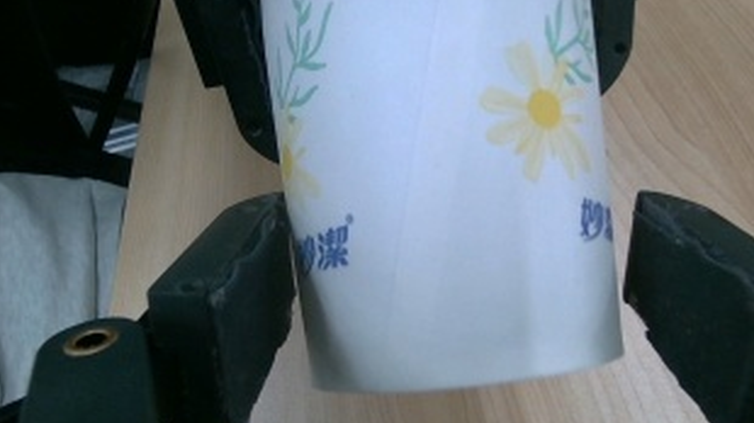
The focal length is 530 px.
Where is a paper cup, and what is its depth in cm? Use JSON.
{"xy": [426, 1], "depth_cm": 7.4}
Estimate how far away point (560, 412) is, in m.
0.168
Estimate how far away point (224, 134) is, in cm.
27.1
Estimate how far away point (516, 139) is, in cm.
7.3
